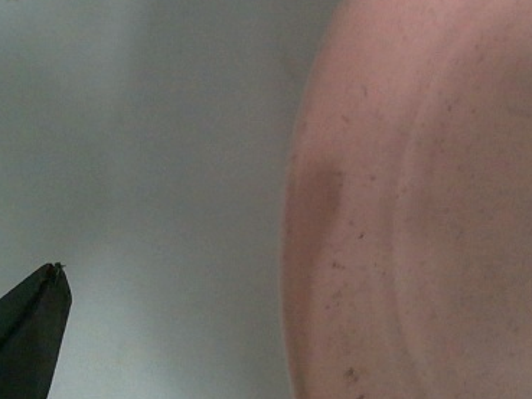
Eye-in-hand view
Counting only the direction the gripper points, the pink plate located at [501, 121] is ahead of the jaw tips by 2.0 in.
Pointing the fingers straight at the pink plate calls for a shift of 2.3 in right and 0.1 in up.
